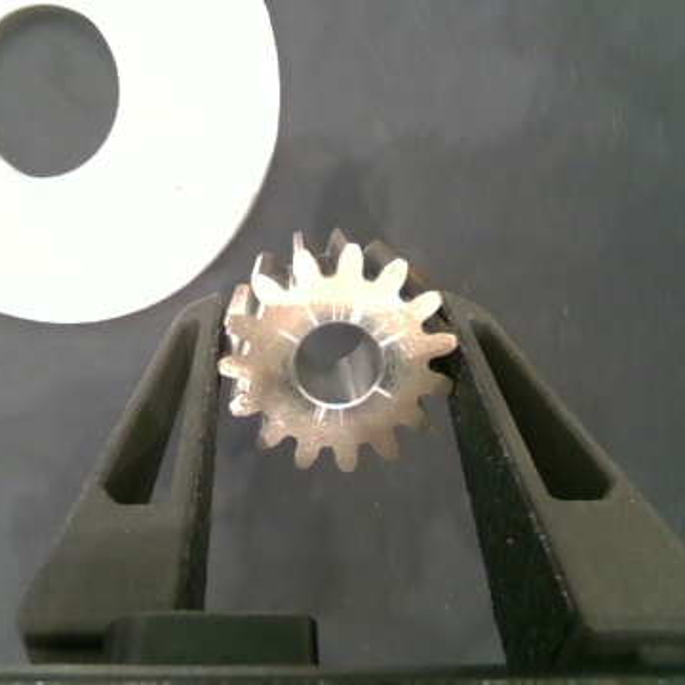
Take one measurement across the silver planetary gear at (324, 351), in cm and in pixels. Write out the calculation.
Physical span ≈ 3.8 cm
Edges: (227, 310), (426, 395)
Span in pixels = sqrt((426 - 227)^2 + (395 - 310)^2) = 216 px
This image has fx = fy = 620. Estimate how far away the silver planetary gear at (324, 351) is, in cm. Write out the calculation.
Distance = focal length * physical span / span in pixels = 620 * 3.8 / 216 = 10.9 cm
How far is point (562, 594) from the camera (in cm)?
6.6
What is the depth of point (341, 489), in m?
0.210
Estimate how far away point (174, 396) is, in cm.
9.7
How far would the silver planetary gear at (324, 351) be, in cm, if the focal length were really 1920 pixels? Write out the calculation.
Distance = focal length * physical span / span in pixels = 1920 * 3.8 / 216 = 33.8 cm
